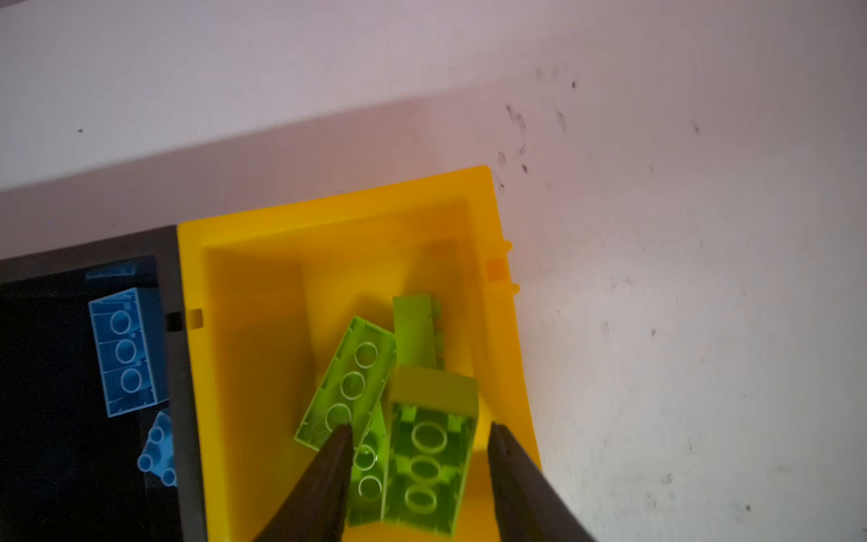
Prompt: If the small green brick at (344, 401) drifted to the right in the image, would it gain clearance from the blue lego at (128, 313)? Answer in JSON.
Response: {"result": "yes"}

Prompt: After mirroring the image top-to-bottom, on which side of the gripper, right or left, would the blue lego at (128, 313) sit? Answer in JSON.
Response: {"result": "left"}

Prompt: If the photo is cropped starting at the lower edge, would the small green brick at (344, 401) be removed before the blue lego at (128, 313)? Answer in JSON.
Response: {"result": "yes"}

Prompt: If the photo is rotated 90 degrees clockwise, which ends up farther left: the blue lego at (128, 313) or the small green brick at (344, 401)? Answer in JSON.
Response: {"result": "the small green brick"}

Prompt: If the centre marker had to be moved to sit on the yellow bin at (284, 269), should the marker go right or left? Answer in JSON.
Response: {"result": "left"}

